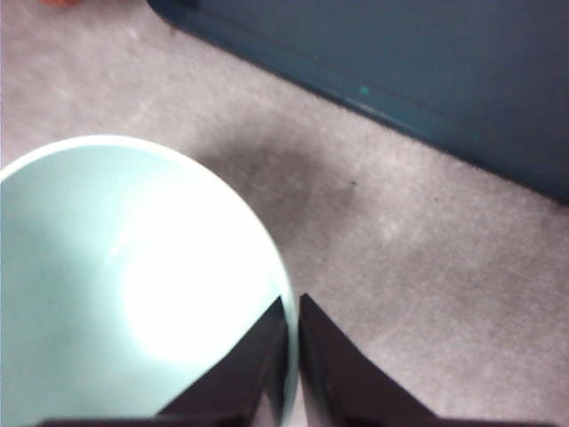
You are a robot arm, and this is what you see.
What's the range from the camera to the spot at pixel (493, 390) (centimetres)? 15.3
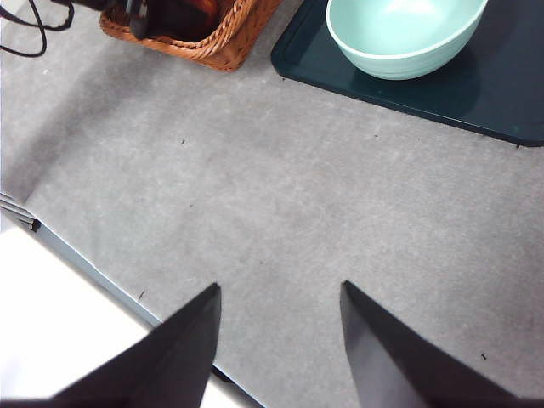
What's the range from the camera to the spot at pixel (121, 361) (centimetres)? 7.8
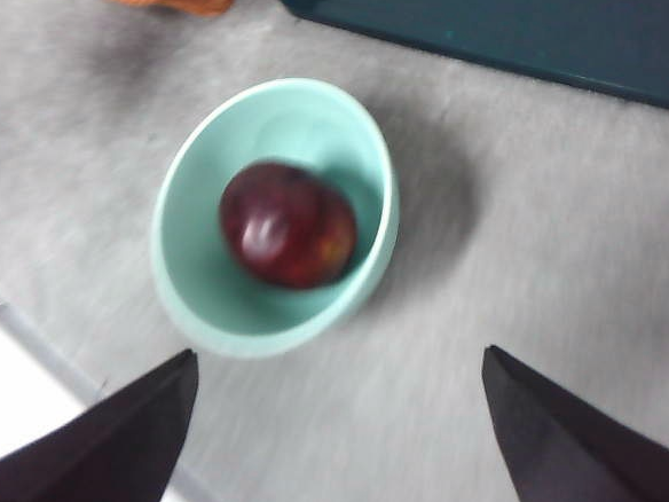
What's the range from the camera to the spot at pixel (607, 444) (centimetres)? 7.9
